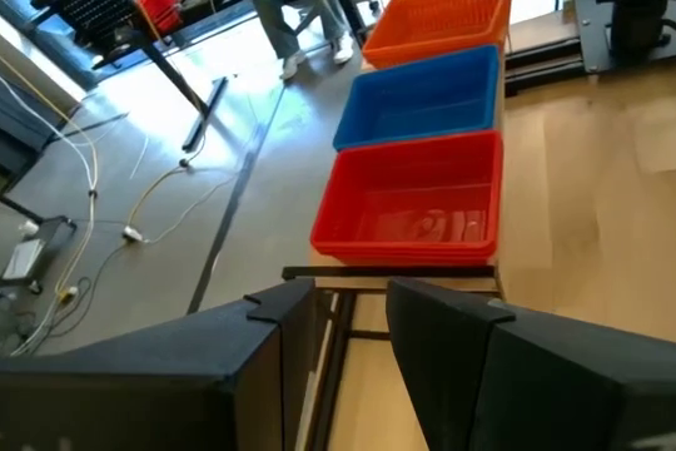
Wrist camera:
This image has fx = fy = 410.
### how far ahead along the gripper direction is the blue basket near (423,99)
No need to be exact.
Approx. 0.41 m

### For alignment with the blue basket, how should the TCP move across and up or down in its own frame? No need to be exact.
Right by 0.12 m and up by 0.04 m

